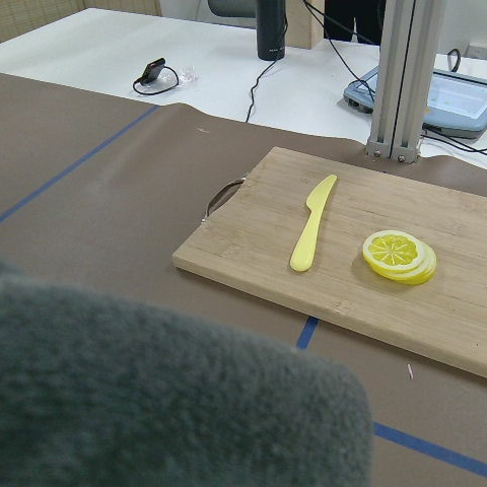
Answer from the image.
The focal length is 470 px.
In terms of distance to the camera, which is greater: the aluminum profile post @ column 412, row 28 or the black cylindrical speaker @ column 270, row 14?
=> The black cylindrical speaker
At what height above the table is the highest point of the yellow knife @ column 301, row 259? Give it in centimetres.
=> 2.3 cm
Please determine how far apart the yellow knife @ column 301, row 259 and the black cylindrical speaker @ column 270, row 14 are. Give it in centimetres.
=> 83.8 cm
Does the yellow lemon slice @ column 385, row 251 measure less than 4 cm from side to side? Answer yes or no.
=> No
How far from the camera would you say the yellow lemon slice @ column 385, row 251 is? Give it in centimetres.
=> 45.4 cm
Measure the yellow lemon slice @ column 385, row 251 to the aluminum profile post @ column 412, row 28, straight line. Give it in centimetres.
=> 25.9 cm
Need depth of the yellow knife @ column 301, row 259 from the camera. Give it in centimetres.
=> 46.4 cm
